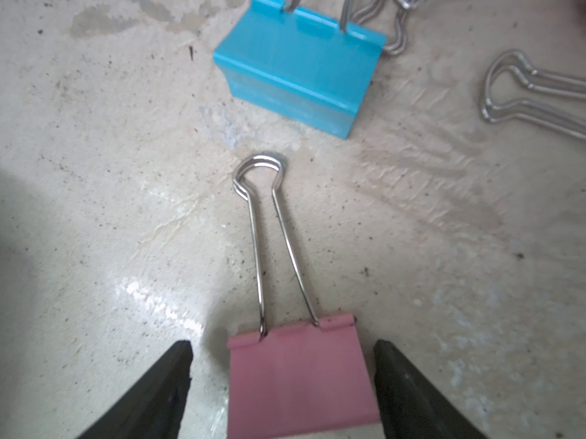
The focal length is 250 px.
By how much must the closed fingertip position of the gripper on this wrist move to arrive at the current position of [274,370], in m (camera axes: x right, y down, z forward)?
(-0.003, 0.001, -0.006)

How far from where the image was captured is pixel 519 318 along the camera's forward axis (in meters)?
0.098

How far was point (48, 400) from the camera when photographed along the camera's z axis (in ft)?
0.362

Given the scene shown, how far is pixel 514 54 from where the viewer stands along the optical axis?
0.317 ft

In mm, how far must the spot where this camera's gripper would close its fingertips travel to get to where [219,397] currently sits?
37

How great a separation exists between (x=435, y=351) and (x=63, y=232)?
6.62 inches

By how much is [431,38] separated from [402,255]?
3.17 inches

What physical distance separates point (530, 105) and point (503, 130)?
1.2 centimetres

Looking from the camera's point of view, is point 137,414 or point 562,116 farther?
point 562,116

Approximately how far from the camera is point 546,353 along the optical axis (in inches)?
3.82

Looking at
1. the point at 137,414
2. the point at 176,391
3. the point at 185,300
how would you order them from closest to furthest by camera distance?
the point at 137,414 < the point at 176,391 < the point at 185,300

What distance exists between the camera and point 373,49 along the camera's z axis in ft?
0.281

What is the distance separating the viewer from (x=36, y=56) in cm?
11.1

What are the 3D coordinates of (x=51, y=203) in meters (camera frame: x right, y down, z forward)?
(-0.113, -0.007, 0.110)

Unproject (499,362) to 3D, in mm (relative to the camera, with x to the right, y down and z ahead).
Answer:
(78, 51, 98)

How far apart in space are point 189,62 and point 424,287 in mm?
132

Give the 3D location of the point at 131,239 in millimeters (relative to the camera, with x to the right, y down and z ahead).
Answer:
(-73, 8, 108)

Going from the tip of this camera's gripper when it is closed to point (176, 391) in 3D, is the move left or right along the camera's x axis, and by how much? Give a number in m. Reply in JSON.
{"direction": "left", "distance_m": 0.036}

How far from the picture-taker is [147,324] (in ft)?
0.352

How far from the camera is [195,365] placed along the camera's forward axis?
0.106 meters

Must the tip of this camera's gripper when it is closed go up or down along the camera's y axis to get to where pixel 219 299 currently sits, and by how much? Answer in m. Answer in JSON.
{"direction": "up", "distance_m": 0.018}

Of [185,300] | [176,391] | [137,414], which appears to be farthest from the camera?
[185,300]

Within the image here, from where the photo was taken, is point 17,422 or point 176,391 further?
point 17,422

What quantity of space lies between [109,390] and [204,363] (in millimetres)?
47

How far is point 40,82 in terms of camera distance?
4.37 inches

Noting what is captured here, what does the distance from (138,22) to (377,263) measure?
0.144 metres

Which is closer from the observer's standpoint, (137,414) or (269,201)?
(137,414)
